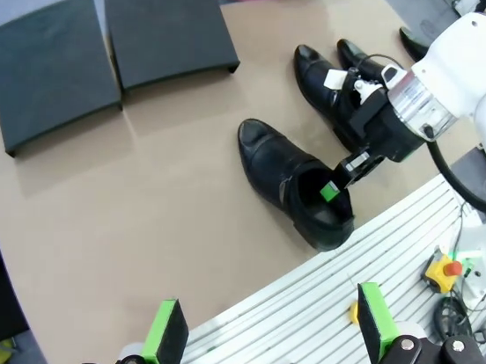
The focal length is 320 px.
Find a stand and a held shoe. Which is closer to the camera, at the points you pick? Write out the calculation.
Stand: at (49, 66), depth ≈ 40.4 cm
Held shoe: at (291, 180), depth ≈ 45.8 cm
Comparison: 40.4 < 45.8
Answer: stand
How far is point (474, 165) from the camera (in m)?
2.083
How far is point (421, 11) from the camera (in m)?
2.572
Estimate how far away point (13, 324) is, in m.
0.720
